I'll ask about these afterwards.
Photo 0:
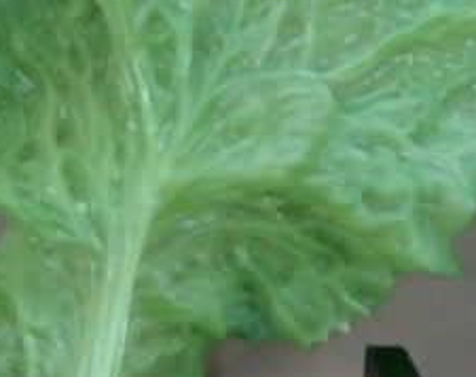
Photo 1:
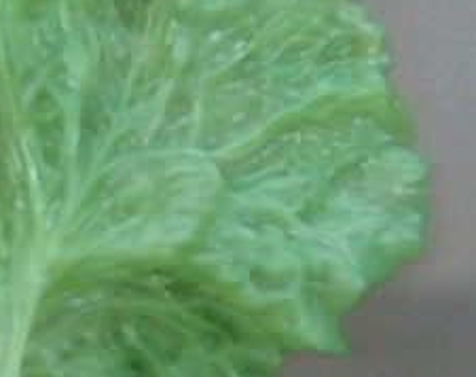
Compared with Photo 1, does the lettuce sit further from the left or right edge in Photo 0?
left
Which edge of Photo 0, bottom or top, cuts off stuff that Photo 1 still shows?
top
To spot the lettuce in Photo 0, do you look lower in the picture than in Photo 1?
no
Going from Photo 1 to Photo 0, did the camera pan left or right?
left
